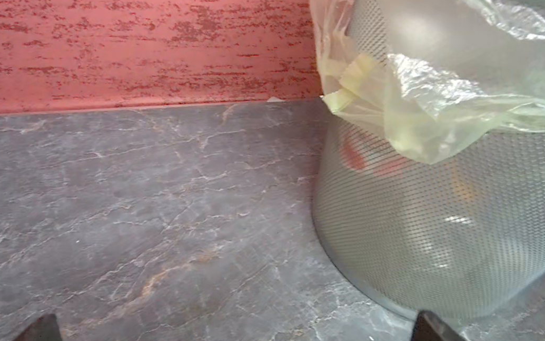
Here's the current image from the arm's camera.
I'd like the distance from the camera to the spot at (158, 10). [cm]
approx. 45.5 cm
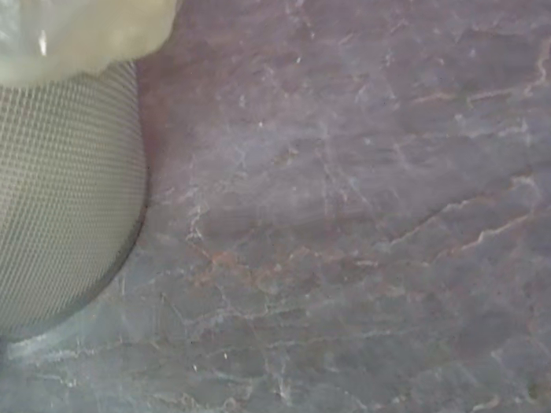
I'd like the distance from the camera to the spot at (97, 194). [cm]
approx. 26.4 cm
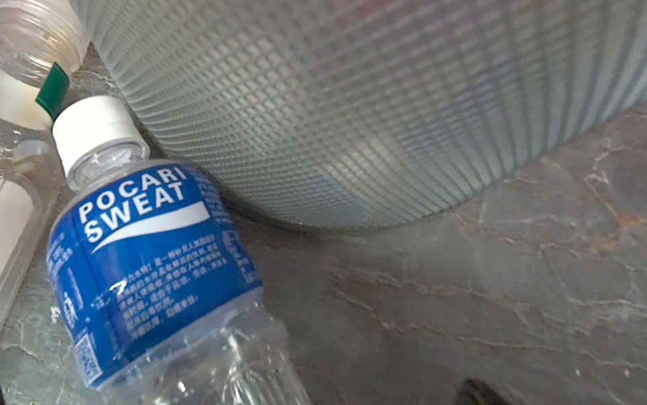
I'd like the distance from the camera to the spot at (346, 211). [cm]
approx. 17.0 cm
